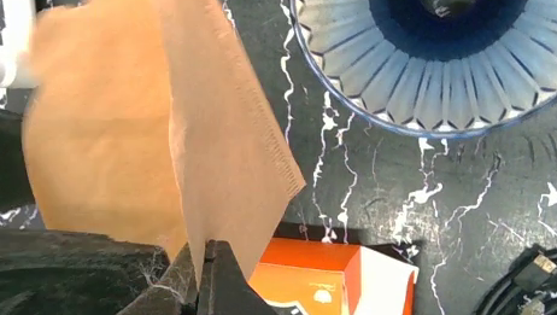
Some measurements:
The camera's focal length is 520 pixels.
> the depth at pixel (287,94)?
Approximately 39 cm.
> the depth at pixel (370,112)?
Approximately 22 cm.
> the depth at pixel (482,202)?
Approximately 35 cm.
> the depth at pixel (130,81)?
Approximately 12 cm.
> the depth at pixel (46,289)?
Approximately 10 cm.
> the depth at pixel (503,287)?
Approximately 35 cm.
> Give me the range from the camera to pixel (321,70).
It's roughly 23 cm from the lens.
